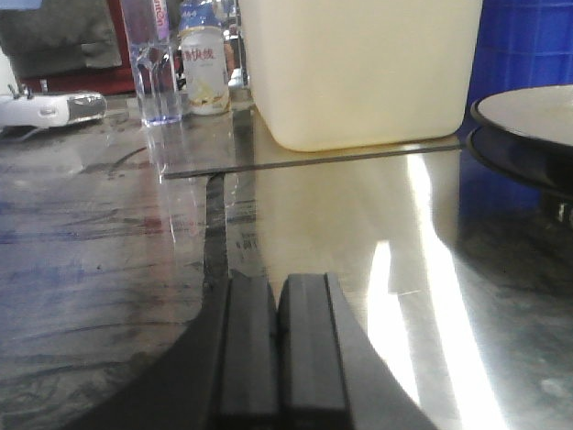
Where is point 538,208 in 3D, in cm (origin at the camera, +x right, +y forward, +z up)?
(19.5, 35.7, 0.5)

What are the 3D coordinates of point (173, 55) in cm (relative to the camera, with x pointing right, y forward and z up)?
(-16.7, 65.9, 23.7)

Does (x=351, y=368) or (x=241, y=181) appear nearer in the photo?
(x=351, y=368)

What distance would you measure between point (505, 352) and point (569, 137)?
0.214 meters

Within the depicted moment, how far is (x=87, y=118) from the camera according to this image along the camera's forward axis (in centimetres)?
67.1

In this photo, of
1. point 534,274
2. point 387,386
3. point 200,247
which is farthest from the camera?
point 200,247

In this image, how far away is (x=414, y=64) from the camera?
1.544 feet

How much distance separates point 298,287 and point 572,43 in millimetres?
527

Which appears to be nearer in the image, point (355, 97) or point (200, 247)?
point (200, 247)

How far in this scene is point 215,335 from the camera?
88 mm

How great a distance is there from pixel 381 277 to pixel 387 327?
4.7 cm

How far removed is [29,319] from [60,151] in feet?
1.189

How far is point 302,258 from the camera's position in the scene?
0.309m

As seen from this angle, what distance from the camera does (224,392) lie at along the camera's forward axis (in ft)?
0.247

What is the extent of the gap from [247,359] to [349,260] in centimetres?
22.4

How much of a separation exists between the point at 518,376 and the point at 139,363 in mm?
175

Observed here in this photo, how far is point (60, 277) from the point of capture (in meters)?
0.298

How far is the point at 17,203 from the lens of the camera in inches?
16.46

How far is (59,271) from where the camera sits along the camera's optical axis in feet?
0.997

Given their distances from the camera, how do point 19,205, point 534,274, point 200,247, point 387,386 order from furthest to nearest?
point 19,205 > point 200,247 > point 534,274 > point 387,386

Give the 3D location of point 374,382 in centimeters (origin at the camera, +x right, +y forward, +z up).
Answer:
(1.4, 7.5, -2.7)

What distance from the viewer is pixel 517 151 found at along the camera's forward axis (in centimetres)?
28.7
